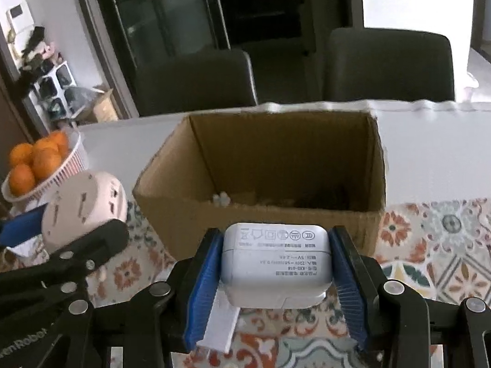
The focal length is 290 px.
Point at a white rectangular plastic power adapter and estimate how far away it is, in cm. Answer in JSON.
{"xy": [276, 266], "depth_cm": 9.6}
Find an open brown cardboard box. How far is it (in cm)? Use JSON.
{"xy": [266, 185], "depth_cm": 40.9}
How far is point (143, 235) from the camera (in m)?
0.409
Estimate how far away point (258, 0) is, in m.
2.499
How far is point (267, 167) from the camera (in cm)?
38.6
